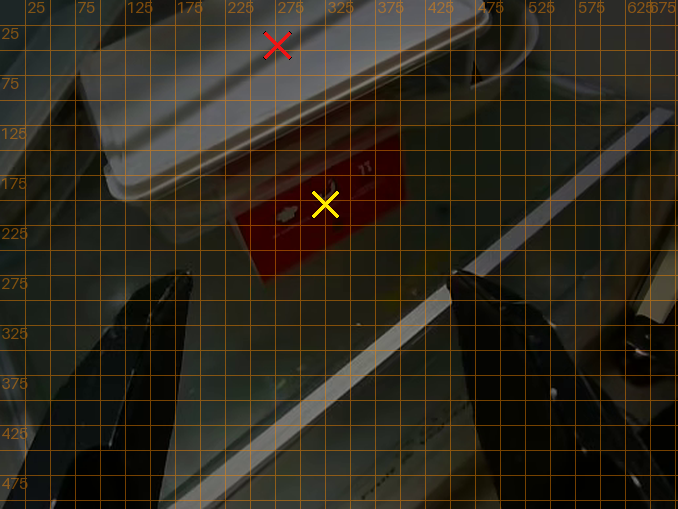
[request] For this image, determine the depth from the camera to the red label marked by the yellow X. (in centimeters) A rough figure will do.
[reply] The red label marked by the yellow X has a depth from the camera of 31 centimetres.
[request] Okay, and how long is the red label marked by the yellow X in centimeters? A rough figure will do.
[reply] The estimate for the length of the red label marked by the yellow X is 11 centimetres.
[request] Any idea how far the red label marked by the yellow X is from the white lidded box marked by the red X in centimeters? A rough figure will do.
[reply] The Euclidean distance from the red label marked by the yellow X to the white lidded box marked by the red X measures 9 centimetres.
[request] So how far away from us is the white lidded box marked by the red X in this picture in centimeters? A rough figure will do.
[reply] Along the camera's viewing axis, the white lidded box marked by the red X is 29 centimetres out.
